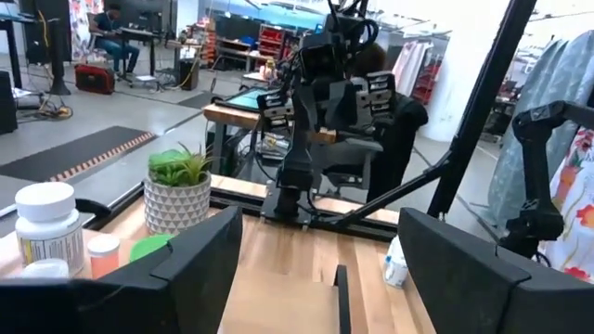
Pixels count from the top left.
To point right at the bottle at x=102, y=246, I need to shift 19.5 cm left and 10.8 cm down.
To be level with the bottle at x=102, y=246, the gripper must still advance 14.1 cm.
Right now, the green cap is 19.8 cm from the gripper tips.
